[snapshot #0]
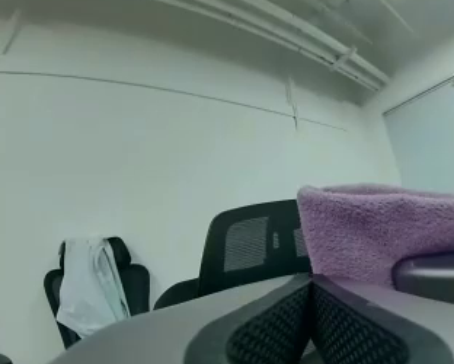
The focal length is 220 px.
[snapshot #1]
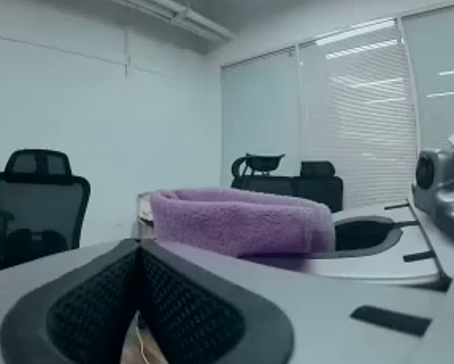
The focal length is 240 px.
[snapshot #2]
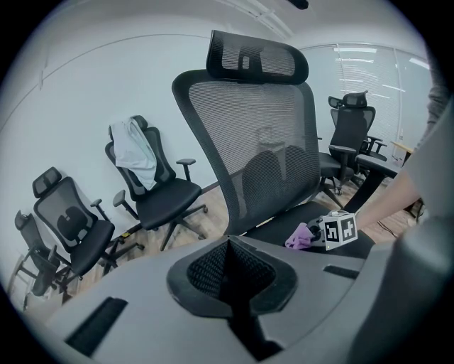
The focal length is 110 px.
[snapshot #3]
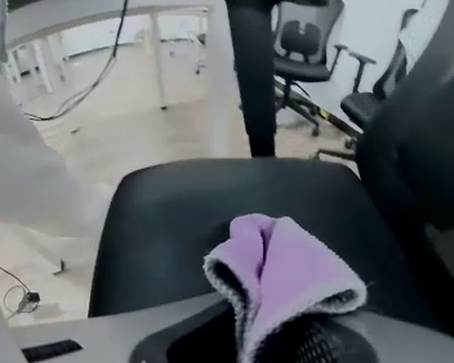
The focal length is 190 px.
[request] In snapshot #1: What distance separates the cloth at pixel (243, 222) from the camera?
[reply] Roughly 13 centimetres.
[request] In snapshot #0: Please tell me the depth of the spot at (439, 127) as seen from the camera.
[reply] I'd estimate 164 centimetres.
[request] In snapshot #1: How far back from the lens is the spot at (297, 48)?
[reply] Maybe 258 centimetres.
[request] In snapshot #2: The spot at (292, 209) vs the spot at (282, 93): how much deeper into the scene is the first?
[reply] Around 20 centimetres deeper.
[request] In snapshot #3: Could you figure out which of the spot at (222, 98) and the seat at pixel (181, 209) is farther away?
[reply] The spot at (222, 98) is farther.
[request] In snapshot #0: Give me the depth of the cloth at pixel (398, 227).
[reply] Somewhere near 8 centimetres.
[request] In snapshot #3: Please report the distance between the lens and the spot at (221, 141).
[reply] About 59 centimetres.
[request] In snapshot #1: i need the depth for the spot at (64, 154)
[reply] About 99 centimetres.
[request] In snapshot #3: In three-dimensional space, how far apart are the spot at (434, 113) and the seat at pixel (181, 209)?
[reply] Estimated: 38 centimetres.
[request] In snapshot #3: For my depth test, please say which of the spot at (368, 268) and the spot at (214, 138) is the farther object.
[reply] The more distant is the spot at (214, 138).
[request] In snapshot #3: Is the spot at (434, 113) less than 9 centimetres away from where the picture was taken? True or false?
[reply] false
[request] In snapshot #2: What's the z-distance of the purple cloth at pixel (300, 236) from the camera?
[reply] Maybe 31 centimetres.
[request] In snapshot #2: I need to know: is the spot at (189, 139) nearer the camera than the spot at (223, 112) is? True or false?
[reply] false
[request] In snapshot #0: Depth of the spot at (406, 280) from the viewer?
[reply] About 7 centimetres.
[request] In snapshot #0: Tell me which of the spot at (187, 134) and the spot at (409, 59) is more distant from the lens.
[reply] The spot at (409, 59) is farther.
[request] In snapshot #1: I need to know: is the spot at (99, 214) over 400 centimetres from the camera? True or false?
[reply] false
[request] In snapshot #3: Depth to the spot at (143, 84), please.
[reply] 195 centimetres.
